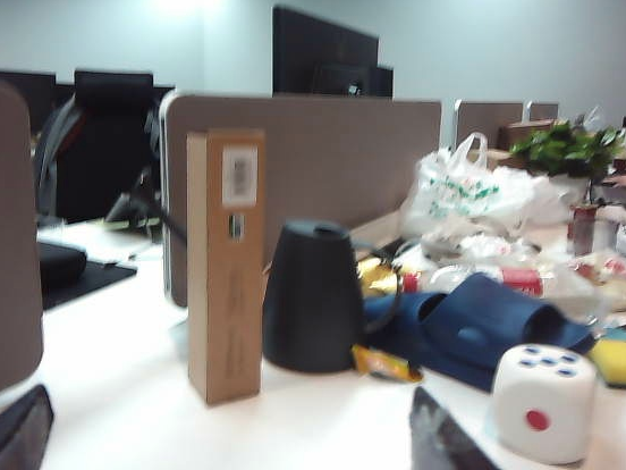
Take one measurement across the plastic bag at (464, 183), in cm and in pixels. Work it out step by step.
Real size ≈ 27.6 cm
Opposite edges: (412, 187), (531, 179)
Size in the image = √((531 − 412)² + (187 − 179)²) = 119 px
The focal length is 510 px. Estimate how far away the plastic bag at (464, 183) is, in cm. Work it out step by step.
Distance from the camera = focal length × real size / size in the image = 510 × 27.6 / 119 = 118.3 cm
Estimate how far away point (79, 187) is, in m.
1.98
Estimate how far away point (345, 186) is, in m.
1.08
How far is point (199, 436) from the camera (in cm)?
52.3
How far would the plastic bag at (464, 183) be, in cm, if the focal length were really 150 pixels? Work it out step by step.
Distance from the camera = focal length × real size / size in the image = 150 × 27.6 / 119 = 34.8 cm
